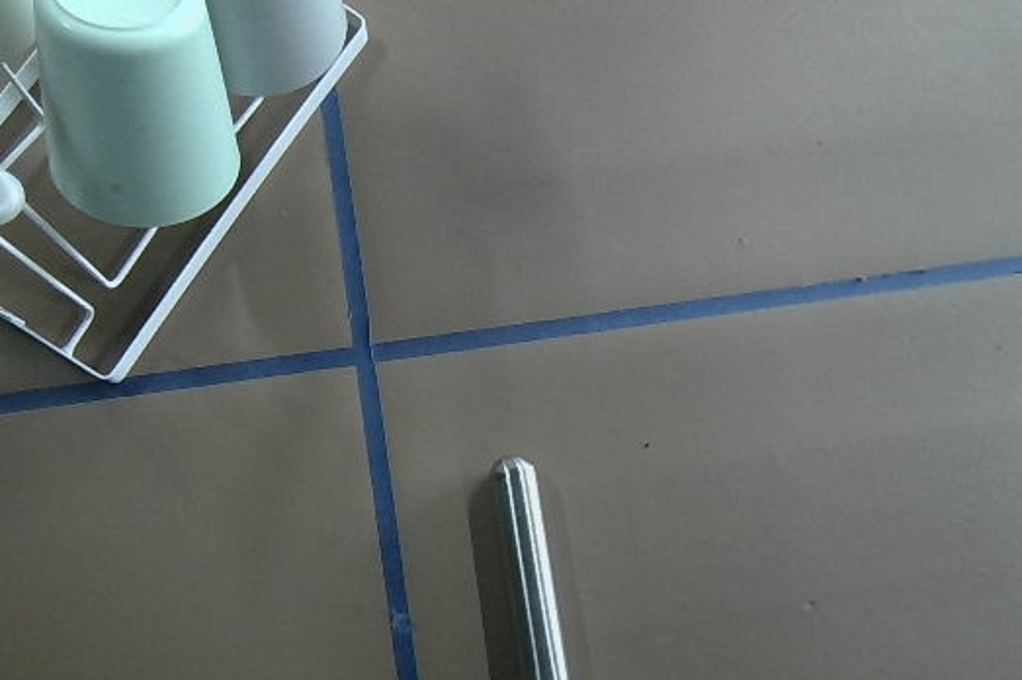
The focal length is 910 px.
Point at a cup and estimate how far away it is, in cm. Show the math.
Position in the image: (135, 102)
Endpoints: (44, 94), (221, 76)
Size in the image = √((221 − 44)² + (94 − 76)²) = 178 px
Physical size ≈ 6.3 cm
Depth = focal length × physical size / size in the image = 910 × 6.3 / 178 = 32.2 cm
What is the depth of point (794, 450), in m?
0.47
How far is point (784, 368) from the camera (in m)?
0.47
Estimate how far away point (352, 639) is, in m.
0.44
